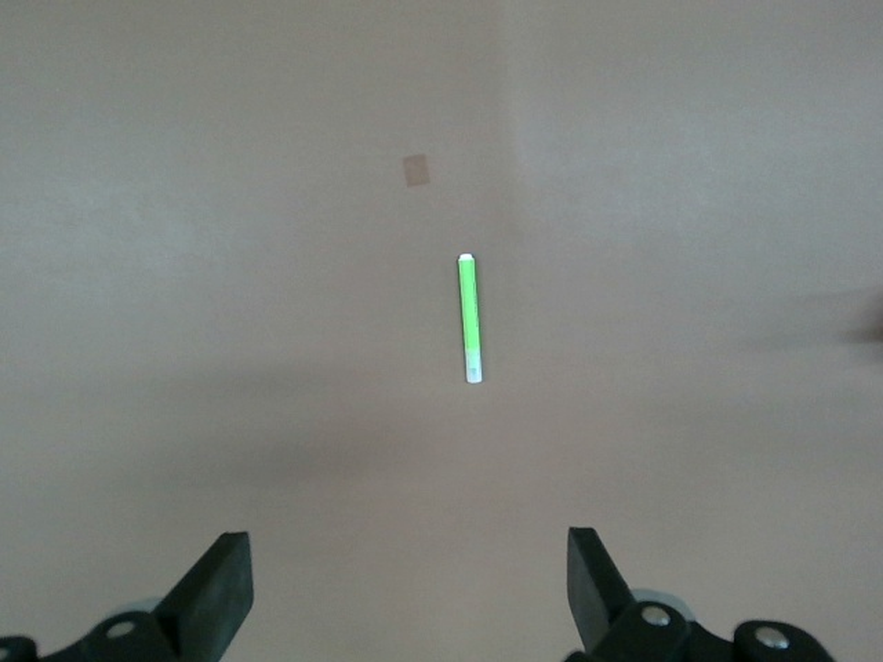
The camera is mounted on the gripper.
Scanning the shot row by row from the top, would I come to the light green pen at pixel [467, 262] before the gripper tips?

Yes.

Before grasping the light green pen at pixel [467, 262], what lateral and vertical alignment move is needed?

Right by 0.031 m, up by 0.104 m.

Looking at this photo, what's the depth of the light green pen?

0.542 m.

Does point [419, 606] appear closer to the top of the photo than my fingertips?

No.

